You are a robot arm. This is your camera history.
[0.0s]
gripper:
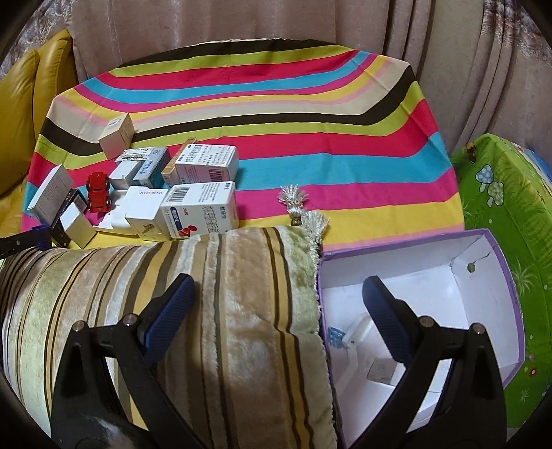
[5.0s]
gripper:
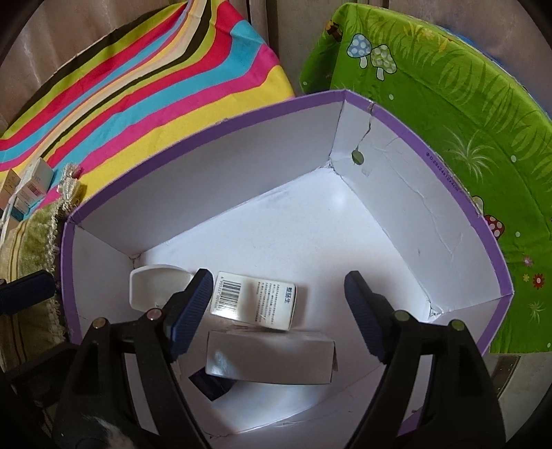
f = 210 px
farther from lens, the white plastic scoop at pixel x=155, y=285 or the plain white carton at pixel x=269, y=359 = the white plastic scoop
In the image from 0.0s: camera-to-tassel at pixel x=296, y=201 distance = 218 mm
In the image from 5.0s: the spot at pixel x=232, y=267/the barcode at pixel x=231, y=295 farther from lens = the spot at pixel x=232, y=267
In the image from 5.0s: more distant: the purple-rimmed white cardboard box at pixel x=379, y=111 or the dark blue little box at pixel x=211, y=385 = the purple-rimmed white cardboard box
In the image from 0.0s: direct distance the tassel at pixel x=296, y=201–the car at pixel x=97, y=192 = 255 mm
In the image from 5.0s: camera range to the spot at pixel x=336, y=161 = 251 mm
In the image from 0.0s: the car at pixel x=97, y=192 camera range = 201 mm
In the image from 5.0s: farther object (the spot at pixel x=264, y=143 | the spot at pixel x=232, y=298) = the spot at pixel x=264, y=143
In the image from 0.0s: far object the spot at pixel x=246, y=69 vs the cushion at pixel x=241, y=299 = the spot at pixel x=246, y=69
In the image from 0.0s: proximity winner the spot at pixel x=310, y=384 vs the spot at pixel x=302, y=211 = the spot at pixel x=310, y=384
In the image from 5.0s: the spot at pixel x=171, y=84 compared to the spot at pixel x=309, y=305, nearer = the spot at pixel x=309, y=305
